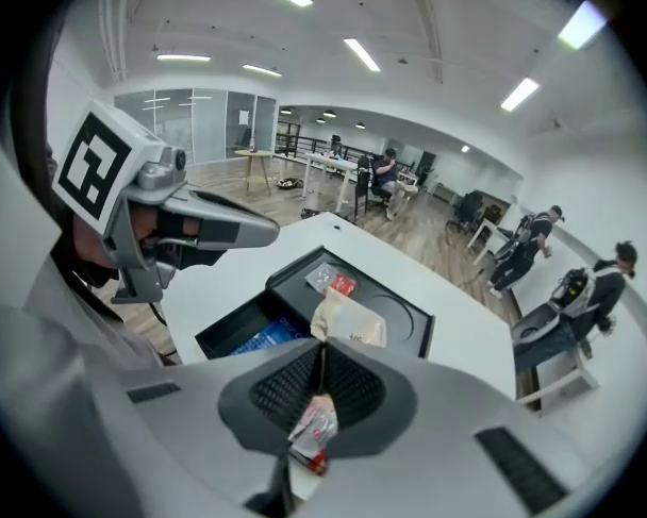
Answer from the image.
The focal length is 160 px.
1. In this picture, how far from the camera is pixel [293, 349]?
The camera is separated from pixel [293, 349] by 9 centimeters.
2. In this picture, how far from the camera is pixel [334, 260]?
The camera is separated from pixel [334, 260] by 29 centimeters.
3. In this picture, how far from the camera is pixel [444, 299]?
The camera is separated from pixel [444, 299] by 37 centimeters.
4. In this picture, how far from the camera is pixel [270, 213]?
The camera is separated from pixel [270, 213] by 209 centimeters.
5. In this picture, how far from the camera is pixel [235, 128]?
The camera is separated from pixel [235, 128] by 370 centimeters.
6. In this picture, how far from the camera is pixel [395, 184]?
The camera is separated from pixel [395, 184] by 239 centimeters.
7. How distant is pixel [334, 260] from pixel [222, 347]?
Taking depth into account, pixel [222, 347] and pixel [334, 260] are 23 centimeters apart.
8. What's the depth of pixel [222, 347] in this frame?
In this image, the depth of pixel [222, 347] is roughly 19 centimeters.
